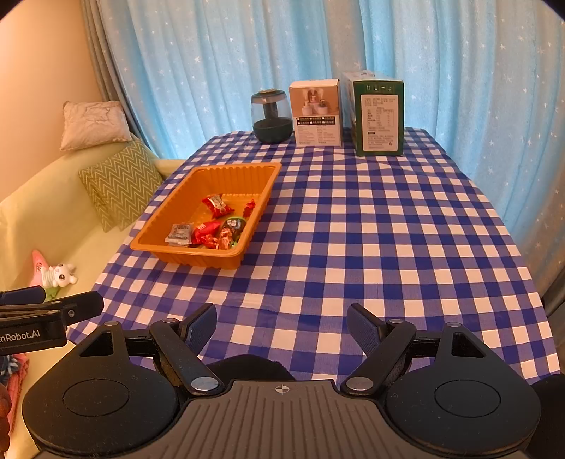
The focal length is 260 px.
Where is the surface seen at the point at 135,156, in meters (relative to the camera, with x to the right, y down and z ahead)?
(-0.796, -0.477, 1.225)

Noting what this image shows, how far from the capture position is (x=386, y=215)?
0.464 m

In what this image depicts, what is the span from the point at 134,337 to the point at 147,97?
63.78 inches

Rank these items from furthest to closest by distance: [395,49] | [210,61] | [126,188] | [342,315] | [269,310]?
[126,188] → [210,61] → [395,49] → [269,310] → [342,315]

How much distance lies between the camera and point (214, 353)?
0.313 metres

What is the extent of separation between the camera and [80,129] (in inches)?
40.71

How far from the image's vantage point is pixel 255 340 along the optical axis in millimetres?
322

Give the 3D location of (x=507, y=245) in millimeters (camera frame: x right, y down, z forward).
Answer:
(409, 2, 350)

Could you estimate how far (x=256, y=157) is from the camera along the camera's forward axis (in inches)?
28.55

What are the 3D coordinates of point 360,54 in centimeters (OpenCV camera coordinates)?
(25.7, -62.0, 67.2)

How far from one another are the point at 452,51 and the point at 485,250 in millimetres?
743

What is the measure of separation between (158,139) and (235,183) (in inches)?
46.52

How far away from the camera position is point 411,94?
71.5cm

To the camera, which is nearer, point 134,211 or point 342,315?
point 342,315

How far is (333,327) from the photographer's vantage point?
0.319 m

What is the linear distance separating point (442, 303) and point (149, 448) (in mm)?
373

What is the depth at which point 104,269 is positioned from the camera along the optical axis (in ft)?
1.513

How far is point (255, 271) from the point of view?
41.2cm

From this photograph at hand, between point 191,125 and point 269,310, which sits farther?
point 191,125

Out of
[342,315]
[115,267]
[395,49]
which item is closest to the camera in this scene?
[342,315]

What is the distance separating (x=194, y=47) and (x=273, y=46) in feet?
1.303

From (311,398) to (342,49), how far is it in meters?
0.926

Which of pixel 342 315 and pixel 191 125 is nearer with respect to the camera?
pixel 342 315
